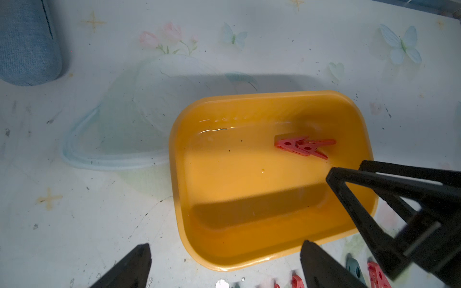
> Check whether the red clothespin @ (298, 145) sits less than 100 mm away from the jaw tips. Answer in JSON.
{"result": false}
